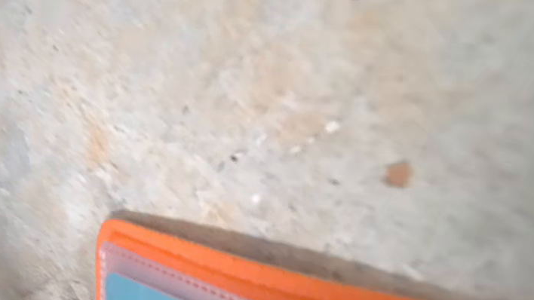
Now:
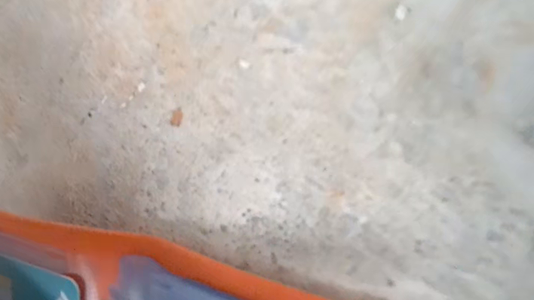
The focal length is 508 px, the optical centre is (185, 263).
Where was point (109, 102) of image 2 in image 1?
[270, 144]
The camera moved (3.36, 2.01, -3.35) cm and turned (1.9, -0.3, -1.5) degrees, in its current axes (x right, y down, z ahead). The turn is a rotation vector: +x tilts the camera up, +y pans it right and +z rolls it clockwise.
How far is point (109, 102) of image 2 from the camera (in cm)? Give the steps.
In image 1: (270, 144)
Lens distortion: small, but non-square pixels can throw off triangulation
Estimated depth ≈ 12.1 cm
